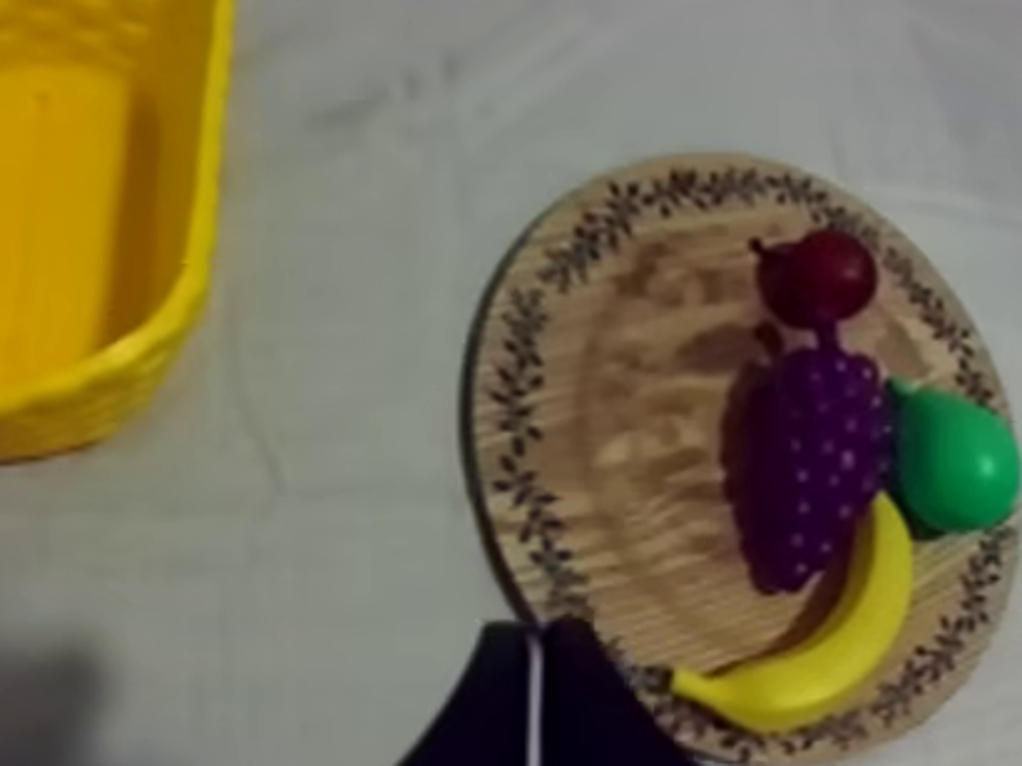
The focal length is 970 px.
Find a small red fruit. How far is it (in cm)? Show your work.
Position in the image: (819, 277)
Edge pixels: (810, 233), (824, 324)
Size in the image = √((824 - 810)² + (324 - 233)²) = 92 px
Physical size ≈ 4.9 cm
Distance from the camera = focal length × physical size / size in the image = 970 × 4.9 / 92 = 51.7 cm
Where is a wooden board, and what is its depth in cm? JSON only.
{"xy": [622, 314], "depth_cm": 47.6}
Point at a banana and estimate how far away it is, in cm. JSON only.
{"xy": [789, 687], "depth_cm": 40.3}
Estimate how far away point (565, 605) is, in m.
0.42
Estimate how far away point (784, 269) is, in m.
0.50
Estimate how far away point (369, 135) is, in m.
0.48
